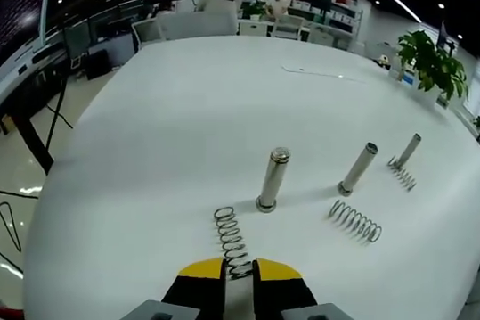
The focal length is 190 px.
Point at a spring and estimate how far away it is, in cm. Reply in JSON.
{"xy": [239, 265], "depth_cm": 12.2}
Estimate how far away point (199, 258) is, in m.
0.123
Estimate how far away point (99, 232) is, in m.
0.124
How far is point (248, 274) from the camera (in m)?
0.117
